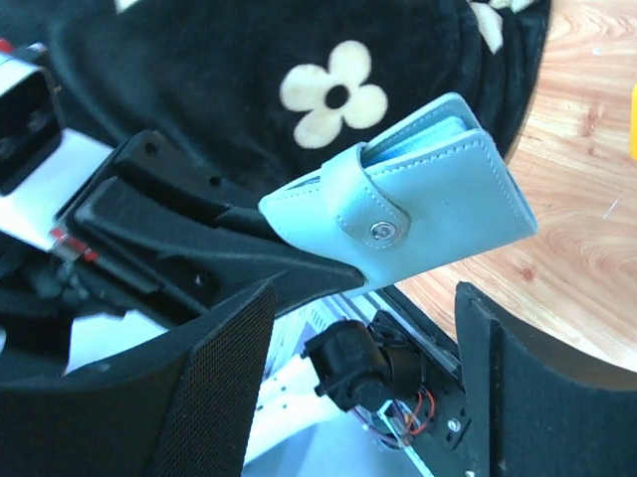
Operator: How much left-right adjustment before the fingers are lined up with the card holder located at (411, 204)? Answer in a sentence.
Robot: Relative to the jaws, the side-to-side position of the card holder located at (411, 204) is 0.017 metres right.
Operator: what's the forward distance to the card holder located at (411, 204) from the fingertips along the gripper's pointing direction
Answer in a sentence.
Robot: Depth-wise, along the approach, the card holder located at (411, 204) lies in front of the fingers by 0.034 metres.
